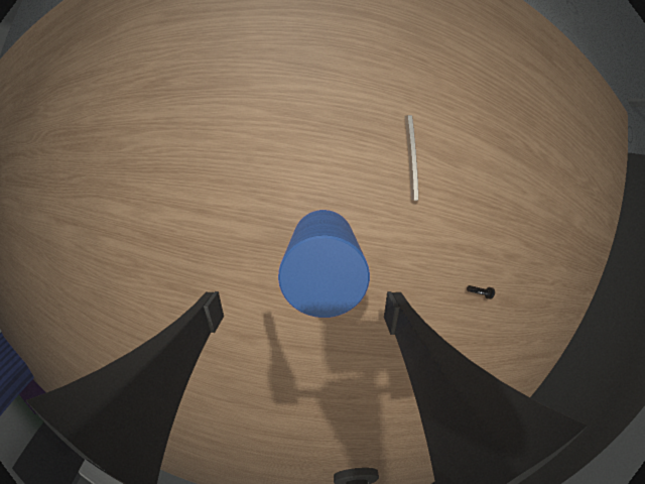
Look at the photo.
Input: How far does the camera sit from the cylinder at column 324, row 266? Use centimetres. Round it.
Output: ~11 cm.
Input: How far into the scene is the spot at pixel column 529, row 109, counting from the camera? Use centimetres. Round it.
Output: ~14 cm.
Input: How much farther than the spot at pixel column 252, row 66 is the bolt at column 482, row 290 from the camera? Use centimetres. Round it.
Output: ~5 cm.
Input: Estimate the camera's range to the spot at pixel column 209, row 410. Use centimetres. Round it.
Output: ~25 cm.
